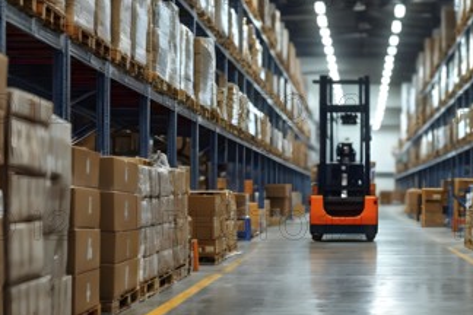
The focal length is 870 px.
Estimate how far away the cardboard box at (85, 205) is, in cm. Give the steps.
Endpoints: (84, 187), (84, 228)
Physical size ≈ 30.0 cm
Size in the image = 228 − 187 = 41 px
Depth = focal length × physical size / size in the image = 870 × 30.0 / 41 = 636.6 cm
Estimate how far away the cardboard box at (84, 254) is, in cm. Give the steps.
Endpoints: (83, 228), (83, 273)
Physical size ≈ 31.8 cm
Size in the image = 273 − 228 = 45 px
Depth = focal length × physical size / size in the image = 870 × 31.8 / 45 = 614.8 cm
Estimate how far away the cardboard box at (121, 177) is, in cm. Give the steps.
Endpoints: (99, 174), (139, 174)
Physical size ≈ 32.8 cm
Size in the image = 139 − 99 = 40 px
Depth = focal length × physical size / size in the image = 870 × 32.8 / 40 = 713.4 cm
